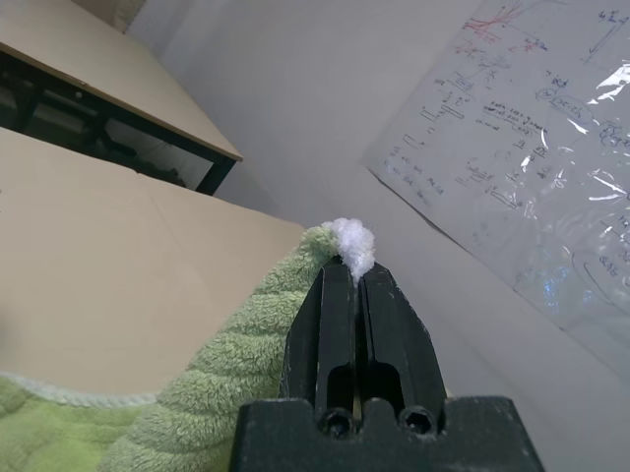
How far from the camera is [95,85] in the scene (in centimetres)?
103.5

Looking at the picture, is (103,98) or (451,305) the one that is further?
(451,305)

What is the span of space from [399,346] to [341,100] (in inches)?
72.73

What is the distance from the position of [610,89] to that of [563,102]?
12.5 centimetres

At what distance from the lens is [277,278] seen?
0.138 meters

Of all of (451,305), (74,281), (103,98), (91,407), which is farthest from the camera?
(451,305)

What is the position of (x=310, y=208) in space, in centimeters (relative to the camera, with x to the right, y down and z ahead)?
(-1.7, -15.5, 182.7)

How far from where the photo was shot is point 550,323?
1221 mm

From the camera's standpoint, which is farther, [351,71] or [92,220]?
[351,71]

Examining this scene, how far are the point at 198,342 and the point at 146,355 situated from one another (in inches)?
3.27

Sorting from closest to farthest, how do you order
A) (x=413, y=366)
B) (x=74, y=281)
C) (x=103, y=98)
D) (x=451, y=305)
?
(x=413, y=366) < (x=74, y=281) < (x=103, y=98) < (x=451, y=305)

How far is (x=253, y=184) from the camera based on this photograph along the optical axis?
2058 millimetres

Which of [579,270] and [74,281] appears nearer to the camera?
[74,281]

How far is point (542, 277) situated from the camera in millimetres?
1251

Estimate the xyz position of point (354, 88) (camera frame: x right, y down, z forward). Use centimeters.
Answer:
(18.5, -70.1, 176.5)

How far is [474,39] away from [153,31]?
6.989 feet

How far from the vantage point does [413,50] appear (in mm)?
1623

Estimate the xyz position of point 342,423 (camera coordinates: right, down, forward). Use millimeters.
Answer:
(5, 32, 68)

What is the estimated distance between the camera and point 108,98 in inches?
41.51

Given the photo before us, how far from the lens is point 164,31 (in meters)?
2.550

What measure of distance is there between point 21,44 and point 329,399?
3.948ft

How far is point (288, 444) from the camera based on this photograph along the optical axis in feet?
0.198

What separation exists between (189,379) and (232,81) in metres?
2.381
